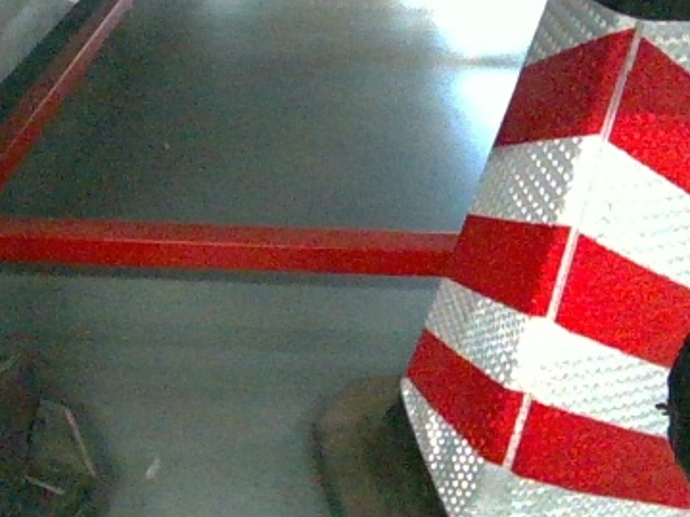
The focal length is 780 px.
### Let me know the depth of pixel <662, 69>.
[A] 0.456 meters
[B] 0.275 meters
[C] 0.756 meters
[A]

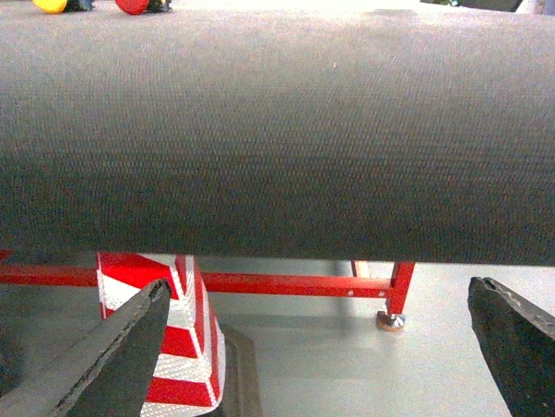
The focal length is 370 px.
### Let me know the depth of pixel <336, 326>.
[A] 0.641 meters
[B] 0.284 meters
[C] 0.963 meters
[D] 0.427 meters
[C]

